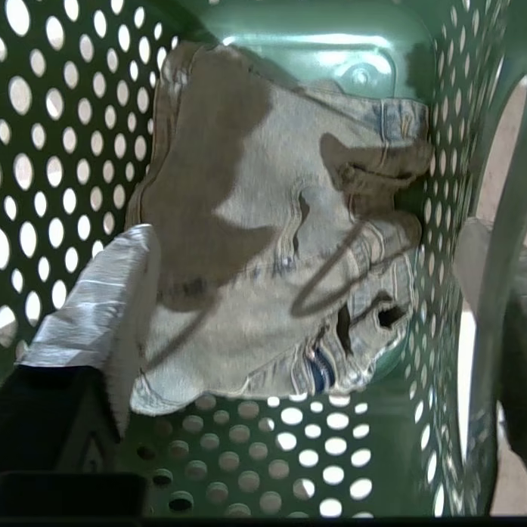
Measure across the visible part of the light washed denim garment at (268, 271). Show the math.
Actual size ~ 23.3 cm
Edges: (254, 397), (290, 87)
Apparent size = sqrt((290 - 254)**2 + (397 - 87)**2) = 312 px
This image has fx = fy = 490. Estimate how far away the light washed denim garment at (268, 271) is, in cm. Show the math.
Depth = focal length * actual size / apparent size = 490 * 23.3 / 312 = 36.6 cm
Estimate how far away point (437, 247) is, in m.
0.302
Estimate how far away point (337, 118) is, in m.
0.372
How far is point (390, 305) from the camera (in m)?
0.384
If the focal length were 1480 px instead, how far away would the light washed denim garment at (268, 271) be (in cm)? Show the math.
Depth = focal length * actual size / apparent size = 1480 * 23.3 / 312 = 110.5 cm
